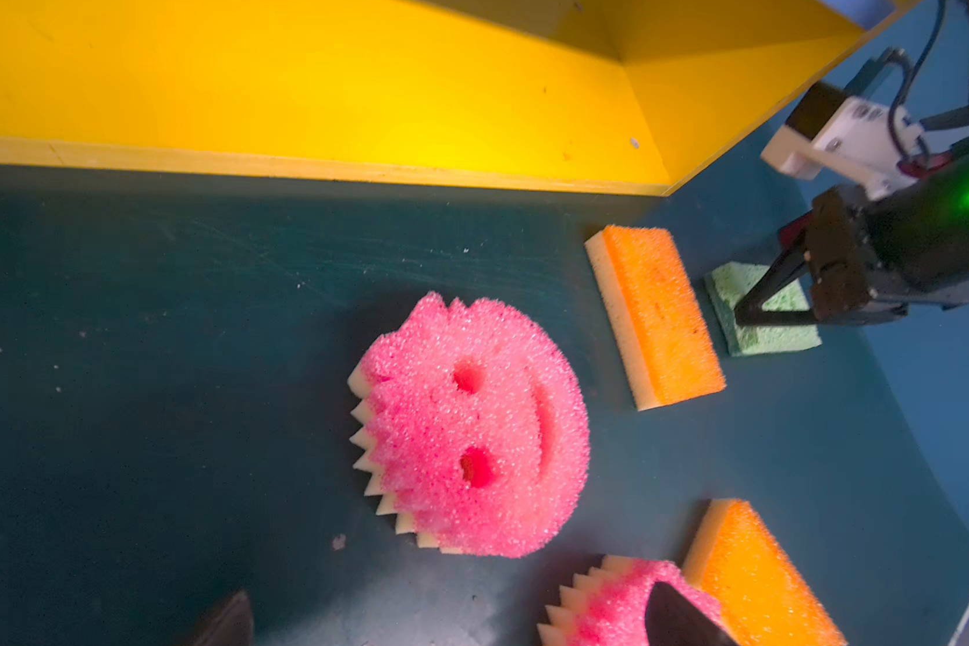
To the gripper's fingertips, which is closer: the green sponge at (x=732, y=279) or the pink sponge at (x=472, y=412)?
The pink sponge.
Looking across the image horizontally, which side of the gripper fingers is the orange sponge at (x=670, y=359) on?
Right.
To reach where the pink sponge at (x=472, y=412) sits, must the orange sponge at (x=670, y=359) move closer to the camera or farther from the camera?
Closer.
